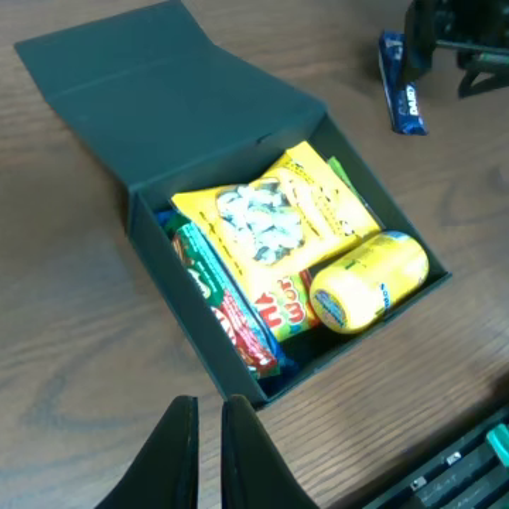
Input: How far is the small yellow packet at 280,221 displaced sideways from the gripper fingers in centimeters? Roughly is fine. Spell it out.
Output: six centimetres to the right
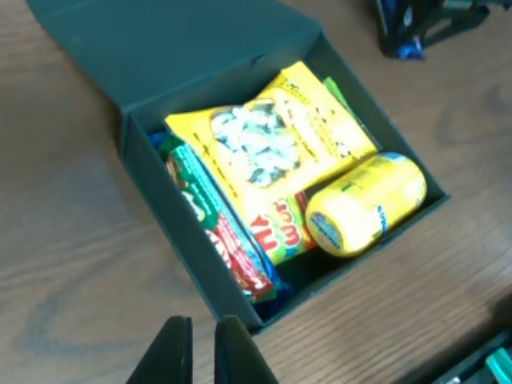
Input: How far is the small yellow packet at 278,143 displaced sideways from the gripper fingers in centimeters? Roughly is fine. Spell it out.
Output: seven centimetres to the right
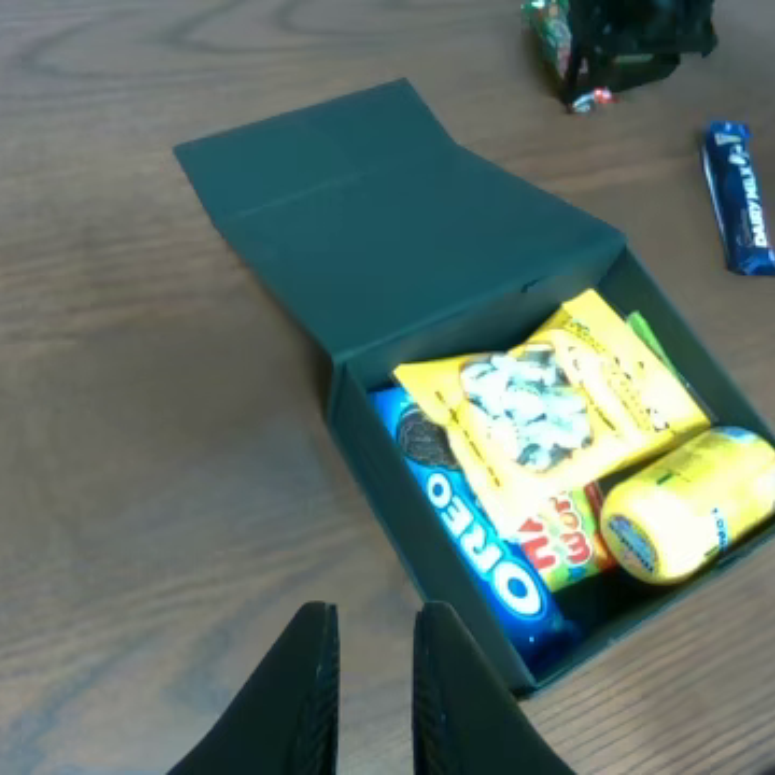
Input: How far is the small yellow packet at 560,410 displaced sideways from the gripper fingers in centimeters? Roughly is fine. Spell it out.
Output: eleven centimetres to the right
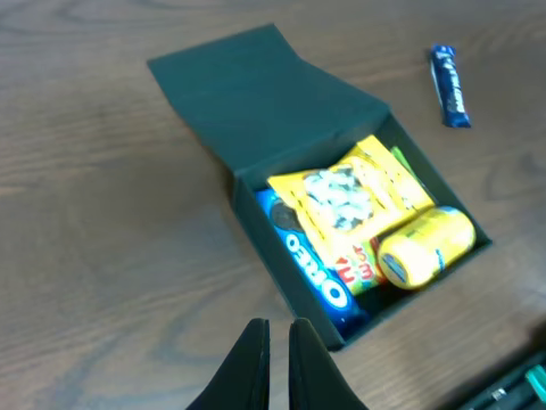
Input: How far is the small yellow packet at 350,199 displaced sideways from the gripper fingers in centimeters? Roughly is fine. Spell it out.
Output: eight centimetres to the right
